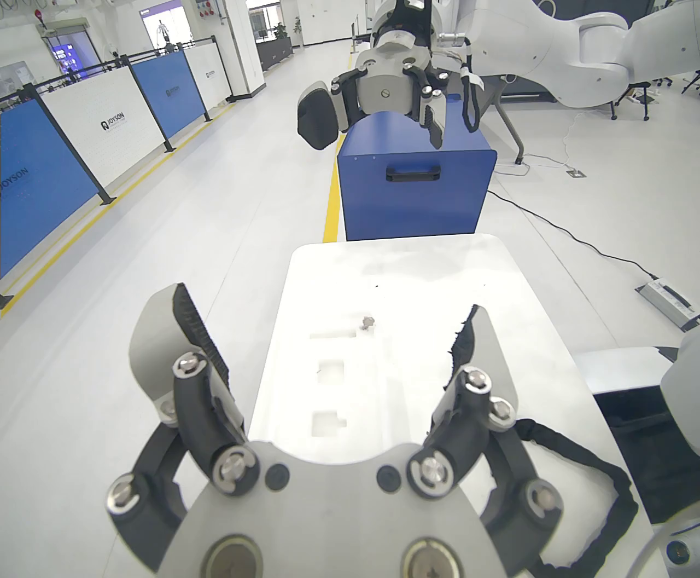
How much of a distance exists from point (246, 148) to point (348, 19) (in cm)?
535.4

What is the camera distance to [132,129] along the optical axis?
3027 millimetres

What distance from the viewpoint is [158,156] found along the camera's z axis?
11.705 feet

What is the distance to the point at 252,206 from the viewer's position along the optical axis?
224.1 centimetres

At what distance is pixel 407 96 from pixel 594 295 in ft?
5.37

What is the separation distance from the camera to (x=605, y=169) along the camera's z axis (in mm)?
2048

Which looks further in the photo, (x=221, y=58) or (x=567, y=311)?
(x=221, y=58)

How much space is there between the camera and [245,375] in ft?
3.94

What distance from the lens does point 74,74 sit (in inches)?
92.25

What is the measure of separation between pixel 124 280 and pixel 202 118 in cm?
442.3

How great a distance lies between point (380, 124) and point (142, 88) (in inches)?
160.46

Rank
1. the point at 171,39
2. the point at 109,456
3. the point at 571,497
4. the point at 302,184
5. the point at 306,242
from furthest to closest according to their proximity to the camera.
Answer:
1. the point at 171,39
2. the point at 302,184
3. the point at 306,242
4. the point at 109,456
5. the point at 571,497

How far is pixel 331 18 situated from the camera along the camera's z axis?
5.67 meters

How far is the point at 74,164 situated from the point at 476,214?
3.55m

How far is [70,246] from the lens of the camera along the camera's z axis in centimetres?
223.4

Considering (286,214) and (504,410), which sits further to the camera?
(286,214)

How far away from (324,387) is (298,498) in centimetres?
43.2

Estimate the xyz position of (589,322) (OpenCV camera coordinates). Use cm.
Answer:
(120.8, 13.4, 117.7)

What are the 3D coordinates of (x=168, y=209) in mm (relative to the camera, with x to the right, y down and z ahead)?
(-1577, -799, 2425)

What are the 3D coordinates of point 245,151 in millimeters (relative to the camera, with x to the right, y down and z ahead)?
(-1103, -1749, 3175)

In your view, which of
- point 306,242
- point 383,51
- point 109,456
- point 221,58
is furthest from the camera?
point 221,58

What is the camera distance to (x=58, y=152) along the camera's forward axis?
2.21 m

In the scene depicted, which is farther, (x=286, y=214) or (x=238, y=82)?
(x=238, y=82)
